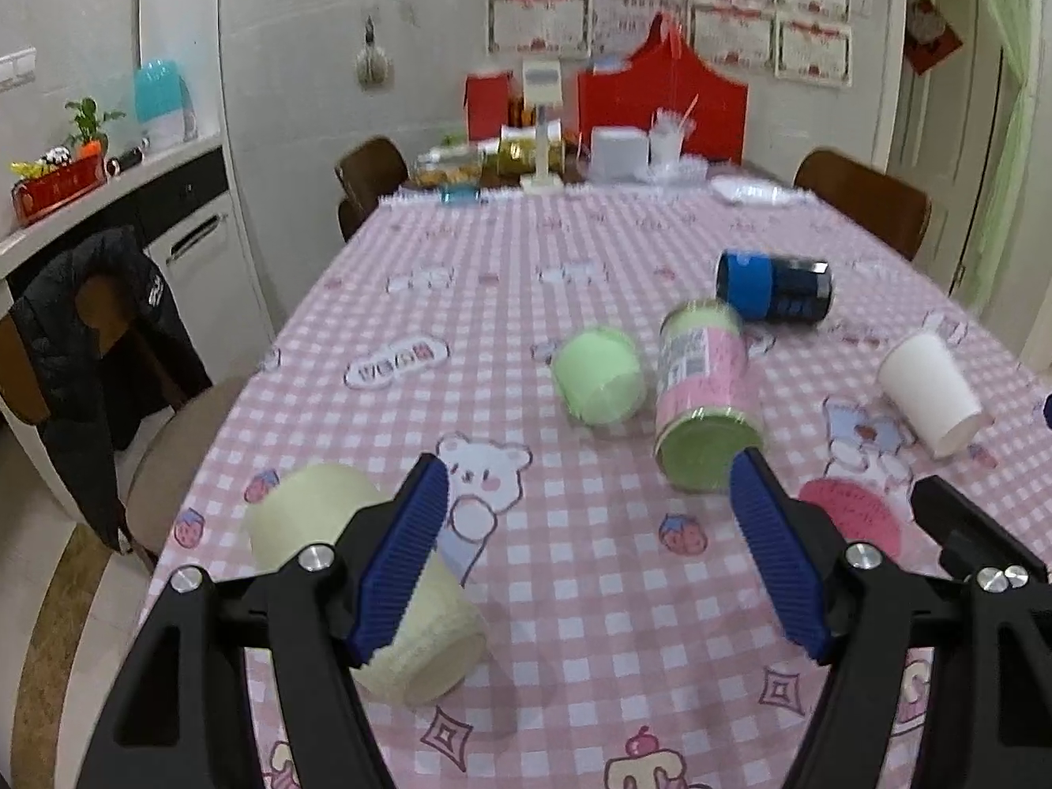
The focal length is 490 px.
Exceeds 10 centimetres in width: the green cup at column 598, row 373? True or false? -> false
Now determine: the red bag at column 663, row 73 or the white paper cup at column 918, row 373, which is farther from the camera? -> the red bag
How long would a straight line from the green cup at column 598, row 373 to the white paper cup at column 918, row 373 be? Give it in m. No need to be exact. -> around 0.25 metres
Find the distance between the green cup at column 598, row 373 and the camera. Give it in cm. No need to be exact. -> around 32 centimetres
